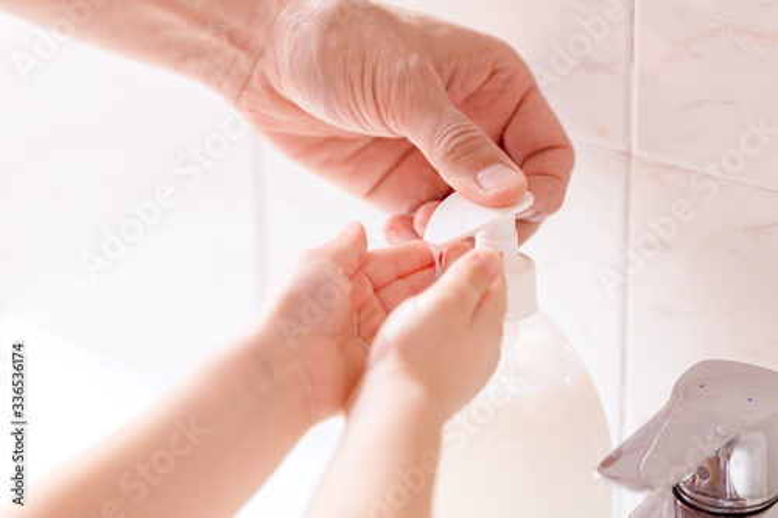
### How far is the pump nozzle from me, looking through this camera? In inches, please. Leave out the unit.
26.3

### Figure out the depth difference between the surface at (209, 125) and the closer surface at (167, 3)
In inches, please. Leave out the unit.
6.8

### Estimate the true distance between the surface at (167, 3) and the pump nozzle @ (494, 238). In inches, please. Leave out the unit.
9.9

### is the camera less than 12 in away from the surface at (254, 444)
No.

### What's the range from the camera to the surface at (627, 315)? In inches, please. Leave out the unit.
29.9

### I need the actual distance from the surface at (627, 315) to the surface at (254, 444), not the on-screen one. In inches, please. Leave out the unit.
7.9

